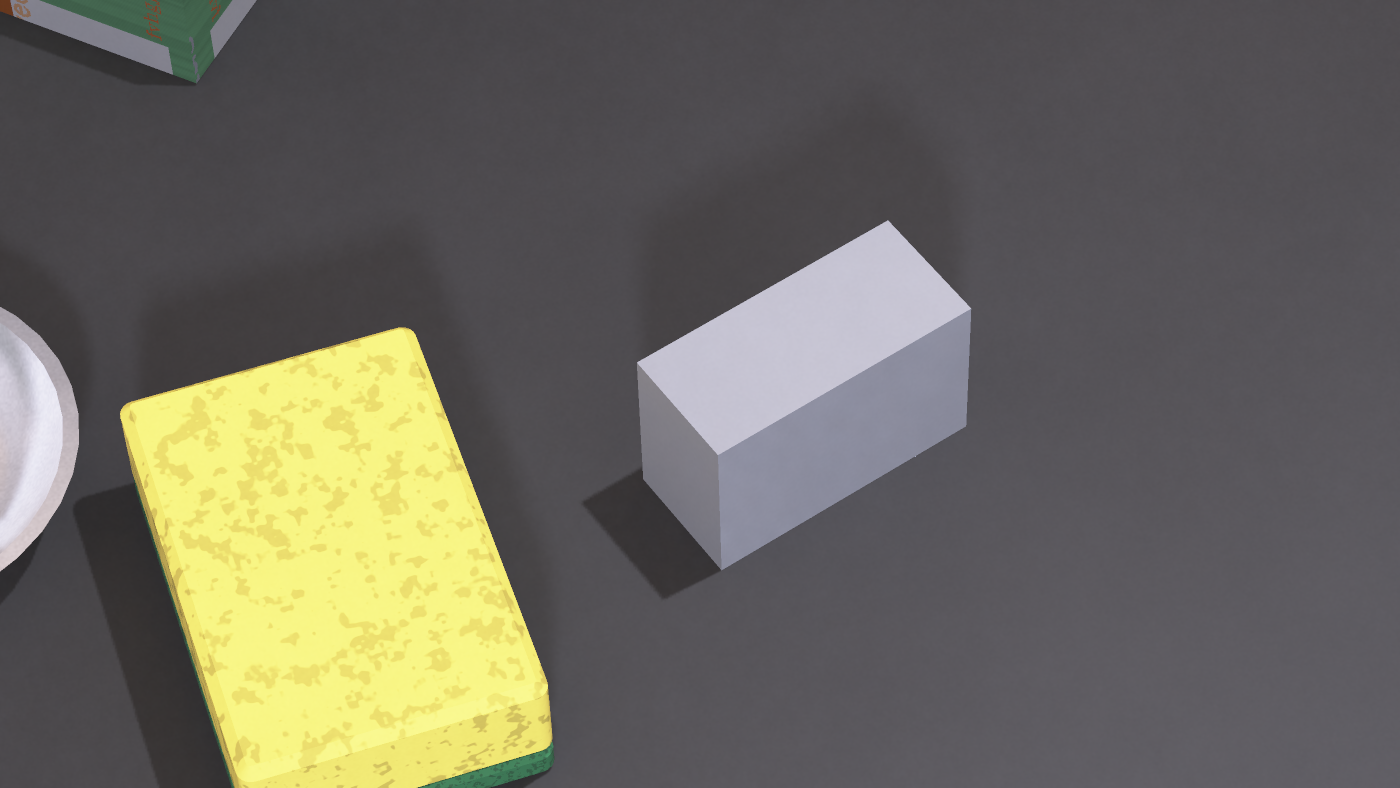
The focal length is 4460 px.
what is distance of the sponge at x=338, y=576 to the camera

~788 mm

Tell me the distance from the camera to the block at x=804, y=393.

~799 mm

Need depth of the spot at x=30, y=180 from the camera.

~879 mm

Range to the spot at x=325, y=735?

~768 mm

